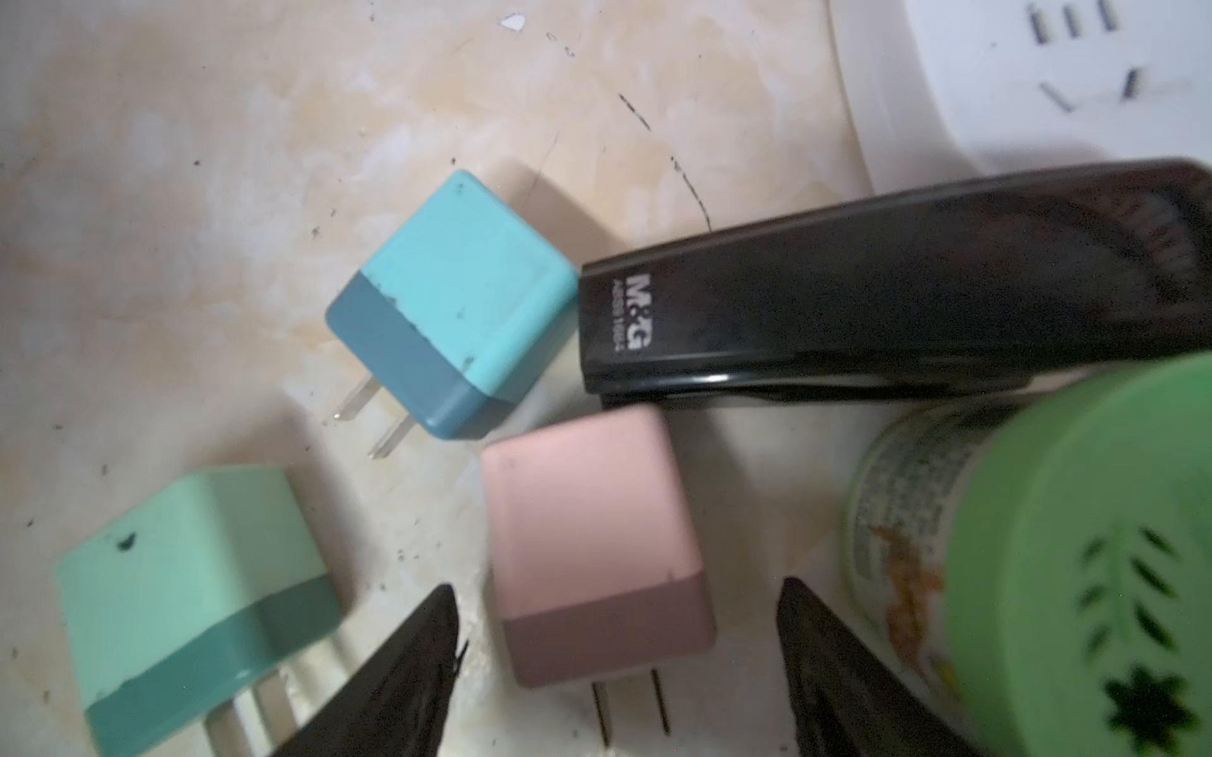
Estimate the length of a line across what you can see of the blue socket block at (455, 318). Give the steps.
Physical span ~ 4.5 cm
Edges: (387, 389), (538, 234)
Apparent span = sqrt((538 - 387)**2 + (389 - 234)**2) = 216 px
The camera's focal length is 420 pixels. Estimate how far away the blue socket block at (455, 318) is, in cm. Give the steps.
Distance = focal length * physical span / apparent span = 420 * 4.5 / 216 = 8.8 cm
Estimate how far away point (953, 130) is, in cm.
8.3
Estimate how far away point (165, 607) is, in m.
0.088
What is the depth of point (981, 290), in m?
0.063
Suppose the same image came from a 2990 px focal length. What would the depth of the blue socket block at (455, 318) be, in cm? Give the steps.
Distance = focal length * physical span / apparent span = 2990 * 4.5 / 216 = 62.3 cm
